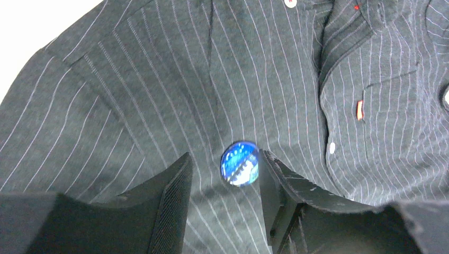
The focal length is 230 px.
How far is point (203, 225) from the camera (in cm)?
22.2
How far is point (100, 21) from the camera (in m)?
0.15
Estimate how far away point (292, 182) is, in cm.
8.9
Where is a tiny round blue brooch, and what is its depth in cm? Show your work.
Location: (240, 163)
Edge pixels: (239, 141), (239, 186)
Span in pixels = 186 − 141 = 45 px
Real span ≈ 4.5 cm
Distance = focal length × real span / span in pixels = 230 × 4.5 / 45 = 23.0 cm
